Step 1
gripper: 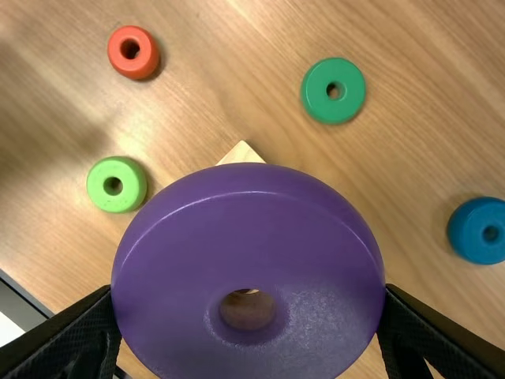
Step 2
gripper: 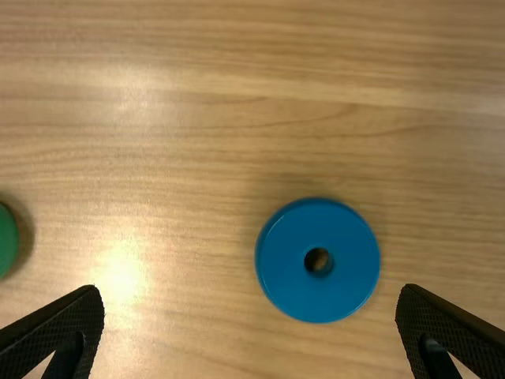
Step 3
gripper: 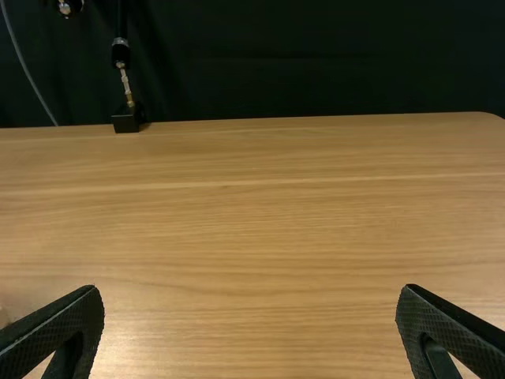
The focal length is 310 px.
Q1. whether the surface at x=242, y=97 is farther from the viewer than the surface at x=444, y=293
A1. yes

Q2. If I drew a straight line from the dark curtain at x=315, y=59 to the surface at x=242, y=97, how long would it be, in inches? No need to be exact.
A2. 7 inches

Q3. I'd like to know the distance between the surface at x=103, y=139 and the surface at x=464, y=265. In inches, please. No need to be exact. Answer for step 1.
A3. 15 inches

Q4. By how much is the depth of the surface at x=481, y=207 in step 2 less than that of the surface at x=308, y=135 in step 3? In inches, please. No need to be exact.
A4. 14 inches

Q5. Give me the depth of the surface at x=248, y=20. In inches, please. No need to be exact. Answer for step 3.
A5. 24 inches

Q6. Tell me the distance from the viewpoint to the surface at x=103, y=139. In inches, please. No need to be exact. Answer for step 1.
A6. 11 inches

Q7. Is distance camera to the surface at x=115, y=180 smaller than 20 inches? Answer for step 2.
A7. yes

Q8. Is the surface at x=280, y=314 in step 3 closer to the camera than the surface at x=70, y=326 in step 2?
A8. no

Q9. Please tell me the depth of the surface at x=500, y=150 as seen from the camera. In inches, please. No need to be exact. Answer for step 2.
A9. 7 inches

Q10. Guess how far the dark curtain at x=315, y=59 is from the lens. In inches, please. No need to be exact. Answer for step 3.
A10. 25 inches

